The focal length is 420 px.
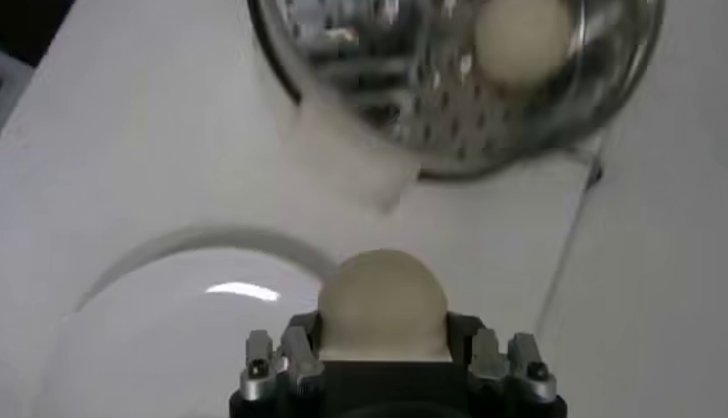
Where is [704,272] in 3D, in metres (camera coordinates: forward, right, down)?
(0.571, 0.467, 0.087)

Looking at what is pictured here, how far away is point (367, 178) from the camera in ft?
1.297

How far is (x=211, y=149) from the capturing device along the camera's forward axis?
1.410ft

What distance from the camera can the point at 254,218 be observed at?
43.4cm

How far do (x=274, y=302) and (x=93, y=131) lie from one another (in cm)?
24.1

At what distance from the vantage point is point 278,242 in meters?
0.439

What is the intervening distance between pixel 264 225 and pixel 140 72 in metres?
0.195

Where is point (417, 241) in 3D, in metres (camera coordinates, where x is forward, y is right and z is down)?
(0.476, 0.060, 0.037)

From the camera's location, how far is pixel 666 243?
21.99 inches

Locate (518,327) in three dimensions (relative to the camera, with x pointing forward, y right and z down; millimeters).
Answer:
(500, 186, 142)

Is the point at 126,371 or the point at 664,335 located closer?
the point at 126,371

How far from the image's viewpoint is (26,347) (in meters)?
0.379

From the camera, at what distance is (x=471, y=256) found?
1.611 ft

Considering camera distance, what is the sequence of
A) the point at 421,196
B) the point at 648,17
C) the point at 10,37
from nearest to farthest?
the point at 648,17
the point at 421,196
the point at 10,37

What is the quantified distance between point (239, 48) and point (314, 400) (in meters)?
0.401

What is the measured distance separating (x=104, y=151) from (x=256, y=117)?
0.488 ft

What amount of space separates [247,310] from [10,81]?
30.34 inches

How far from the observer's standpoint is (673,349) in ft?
1.805

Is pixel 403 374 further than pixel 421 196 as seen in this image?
No

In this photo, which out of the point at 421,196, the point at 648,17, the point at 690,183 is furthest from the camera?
the point at 690,183

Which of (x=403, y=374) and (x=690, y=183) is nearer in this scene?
(x=403, y=374)

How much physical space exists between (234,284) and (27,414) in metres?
0.216

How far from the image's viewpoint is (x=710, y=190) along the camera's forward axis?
1.908 feet
